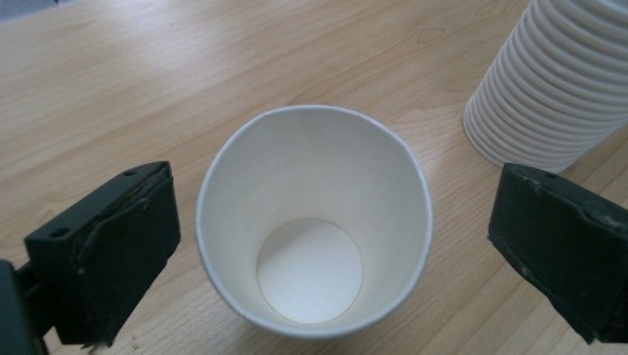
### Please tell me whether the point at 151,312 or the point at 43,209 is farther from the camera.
I'd go with the point at 43,209.

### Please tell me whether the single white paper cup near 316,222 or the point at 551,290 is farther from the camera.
I'd go with the single white paper cup near 316,222.

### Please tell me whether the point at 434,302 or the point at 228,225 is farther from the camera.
I'd go with the point at 434,302.

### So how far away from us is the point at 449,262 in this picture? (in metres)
Around 0.168m.

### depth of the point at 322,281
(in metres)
Around 0.162m.

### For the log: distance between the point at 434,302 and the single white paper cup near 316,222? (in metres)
I'd say 0.072m.

